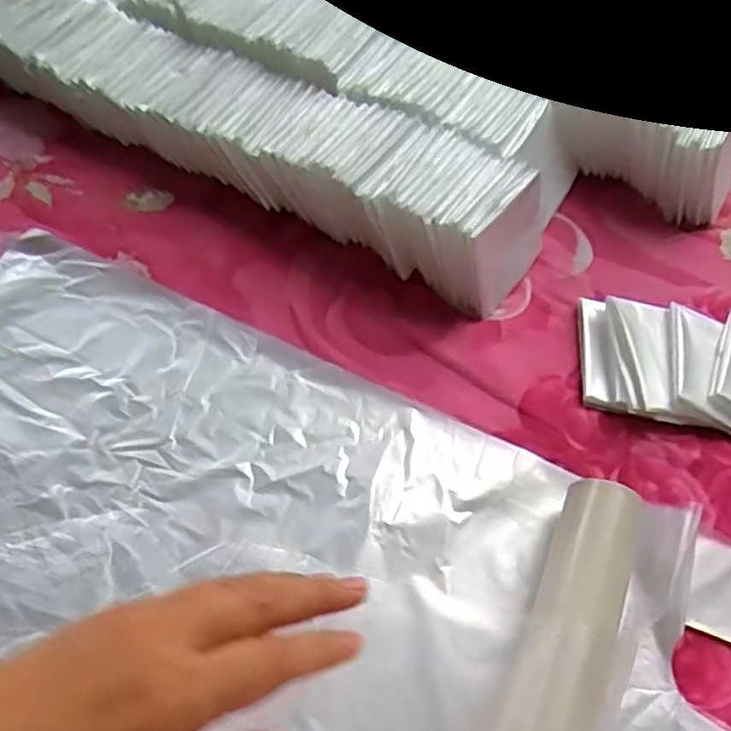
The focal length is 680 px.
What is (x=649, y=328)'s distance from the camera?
1.461 ft

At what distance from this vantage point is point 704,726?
32.2 cm

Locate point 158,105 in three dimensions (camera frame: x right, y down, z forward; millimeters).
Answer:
(-146, -182, 489)

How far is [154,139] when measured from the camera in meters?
0.50

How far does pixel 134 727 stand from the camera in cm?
18.5

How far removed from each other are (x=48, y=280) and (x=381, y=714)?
0.33 meters

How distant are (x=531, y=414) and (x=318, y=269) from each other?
17.1 cm

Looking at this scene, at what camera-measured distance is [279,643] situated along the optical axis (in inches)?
8.41

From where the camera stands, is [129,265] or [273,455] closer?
[273,455]

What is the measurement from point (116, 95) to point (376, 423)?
30.4 centimetres

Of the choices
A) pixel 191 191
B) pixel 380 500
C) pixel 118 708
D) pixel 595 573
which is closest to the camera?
pixel 118 708

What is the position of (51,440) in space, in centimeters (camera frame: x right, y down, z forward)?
(-17.8, 4.2, 37.2)

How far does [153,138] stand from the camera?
1.630 feet

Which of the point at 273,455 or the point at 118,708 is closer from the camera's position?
the point at 118,708

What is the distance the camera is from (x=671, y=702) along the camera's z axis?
1.072 feet

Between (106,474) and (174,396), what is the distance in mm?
61

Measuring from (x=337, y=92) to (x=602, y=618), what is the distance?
0.39 metres

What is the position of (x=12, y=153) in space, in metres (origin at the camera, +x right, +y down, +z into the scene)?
(-0.259, -0.154, 0.497)

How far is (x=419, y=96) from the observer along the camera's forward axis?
50.9 cm

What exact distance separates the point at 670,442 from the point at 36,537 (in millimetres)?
364

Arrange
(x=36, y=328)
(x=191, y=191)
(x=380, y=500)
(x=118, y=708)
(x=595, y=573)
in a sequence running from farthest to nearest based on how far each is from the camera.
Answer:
1. (x=191, y=191)
2. (x=36, y=328)
3. (x=380, y=500)
4. (x=595, y=573)
5. (x=118, y=708)

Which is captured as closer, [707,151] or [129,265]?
[129,265]

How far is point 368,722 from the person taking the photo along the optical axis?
0.991 feet
